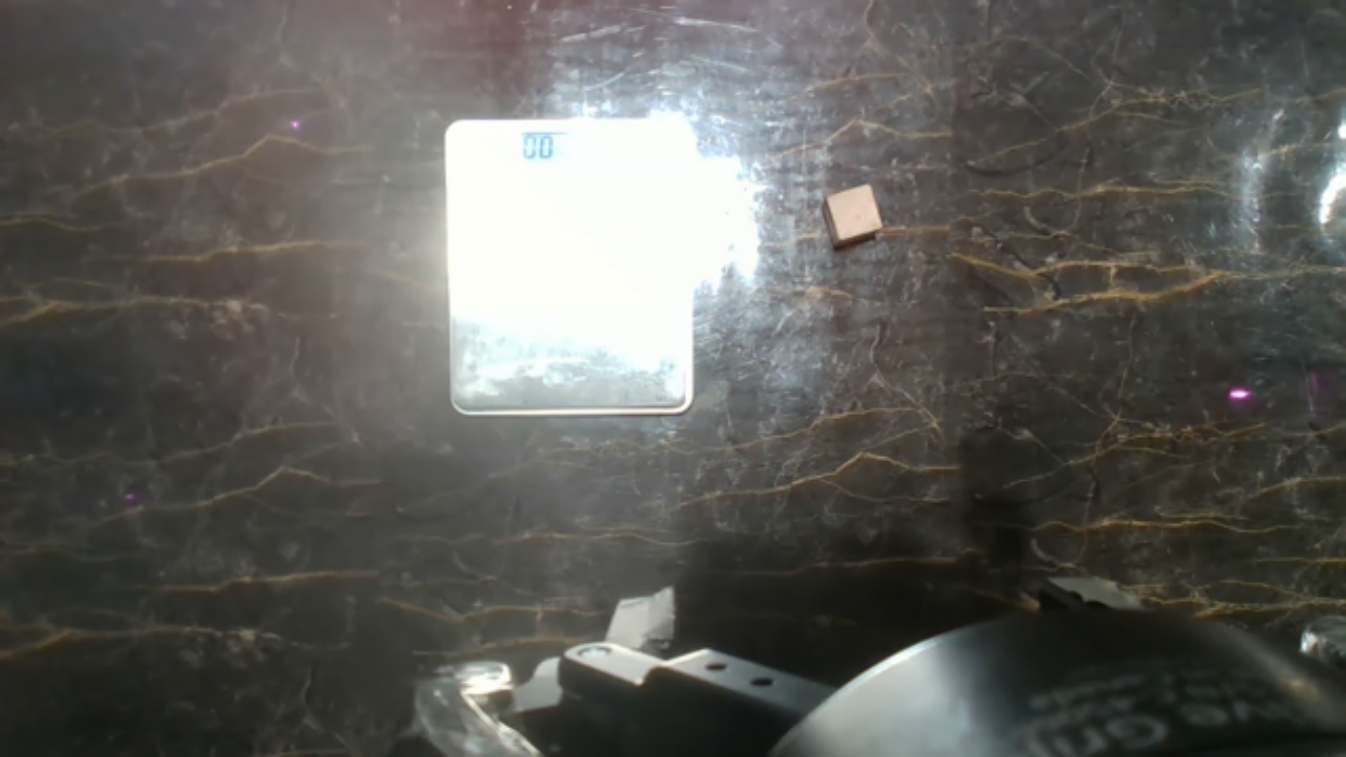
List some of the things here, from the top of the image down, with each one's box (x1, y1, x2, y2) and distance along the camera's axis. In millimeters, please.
white digital scale: [446, 118, 723, 414]; 415 mm
small wooden cube: [824, 185, 883, 248]; 403 mm

